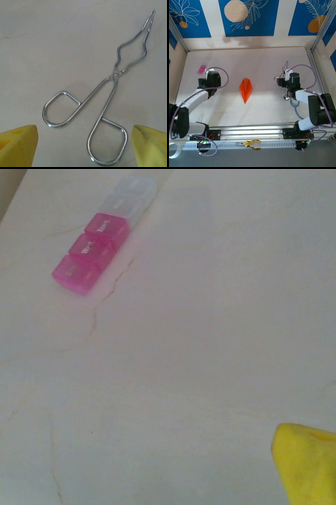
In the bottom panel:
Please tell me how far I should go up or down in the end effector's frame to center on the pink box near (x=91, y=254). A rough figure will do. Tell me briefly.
Nudge it 0.03 m up.
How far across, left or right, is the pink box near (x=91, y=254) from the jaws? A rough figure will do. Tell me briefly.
Maybe 0.04 m to the left.
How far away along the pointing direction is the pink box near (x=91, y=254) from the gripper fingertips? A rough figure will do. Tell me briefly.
Close to 0.21 m.
